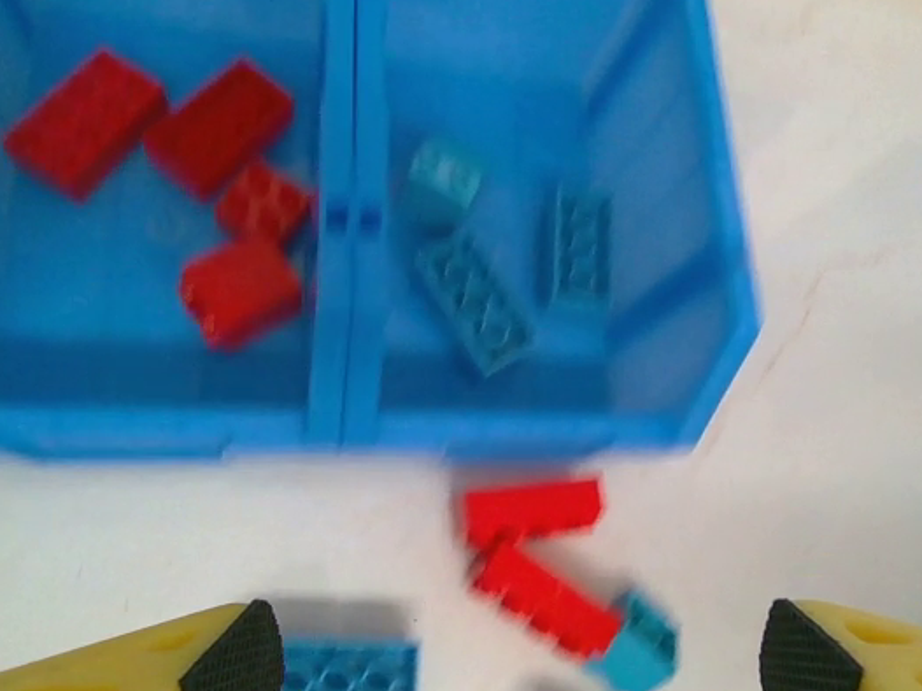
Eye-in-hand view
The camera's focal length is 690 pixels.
Looking at the image, does the blue plastic tray at <568, 69> sit to the right of the end effector? (Y/N)
Y
I want to touch the small blue brick at <339, 679>. How should I move, in my own frame, in centimeters?
left by 6.9, down by 15.1, forward by 12.3
Does pointing the jaws straight at the blue plastic tray at <568, 69> require an upward or a downward shift in the gripper camera image?
up
If the hand keeps moving straight where it points, how far until the fingertips are level with the blue plastic tray at <568, 69>, in centimeters? Digits only.
35.8
